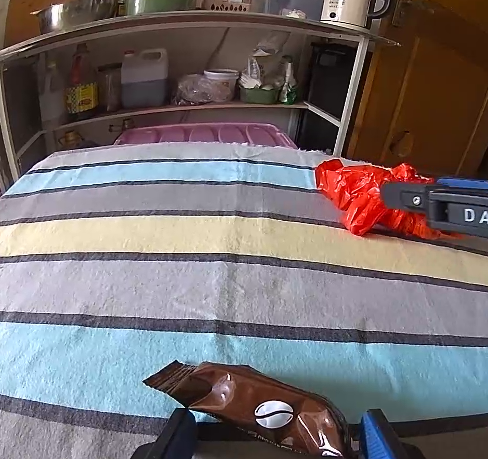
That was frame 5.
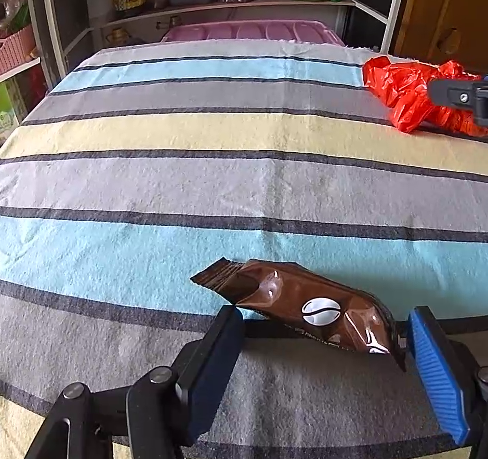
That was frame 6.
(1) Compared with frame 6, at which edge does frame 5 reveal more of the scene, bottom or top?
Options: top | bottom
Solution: top
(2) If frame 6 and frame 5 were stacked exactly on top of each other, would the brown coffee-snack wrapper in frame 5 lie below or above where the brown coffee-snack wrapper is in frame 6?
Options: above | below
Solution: below
